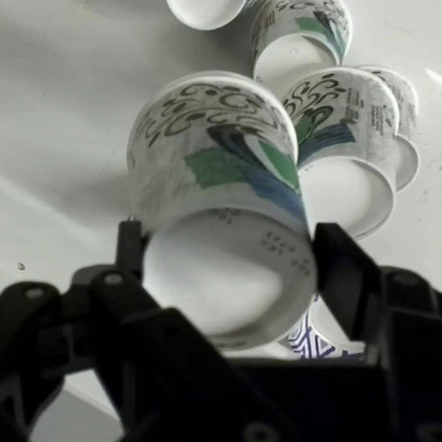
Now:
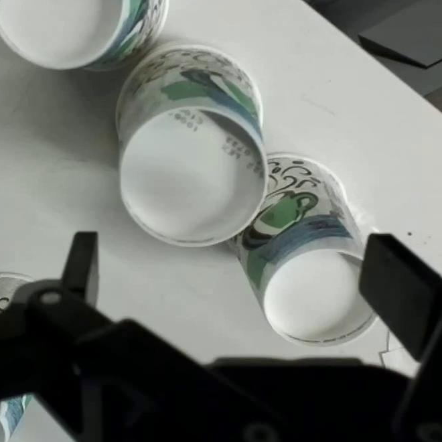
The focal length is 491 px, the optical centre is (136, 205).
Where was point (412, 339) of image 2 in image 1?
on the gripper
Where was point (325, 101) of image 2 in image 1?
[404, 23]
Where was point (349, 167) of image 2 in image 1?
[426, 73]
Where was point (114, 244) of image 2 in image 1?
hidden
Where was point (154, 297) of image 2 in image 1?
hidden
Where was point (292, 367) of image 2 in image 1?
on the gripper
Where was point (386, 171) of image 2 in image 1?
out of view
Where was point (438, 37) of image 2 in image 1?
out of view
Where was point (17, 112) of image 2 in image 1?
[171, 50]
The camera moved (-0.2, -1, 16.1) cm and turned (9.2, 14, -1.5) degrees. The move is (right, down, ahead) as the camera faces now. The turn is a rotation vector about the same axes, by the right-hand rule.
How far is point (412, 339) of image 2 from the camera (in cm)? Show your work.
Same point in image 1: it moves with the camera, so can't triangulate
Depth by eye ≈ 13.1 cm
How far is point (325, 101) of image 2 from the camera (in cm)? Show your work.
Same point in image 1: (404, 23)
Lens distortion: small
Corrected for the turn = (404, 23) rotated by (-9.2, -14, 1.5) degrees = (260, 125)
Shift in x = 260 - 325 = -65 px
Pixels from centre = 260 - 136 = 124 px
Depth = (focal length · move right - pixels from centre · move ahead) / shift = (491 · (-0.2) - 124 · 16.1) / (-65) = (-98.2 - 1996.4) / (-65) = -2094.6 / (-65) = 32.2 cm
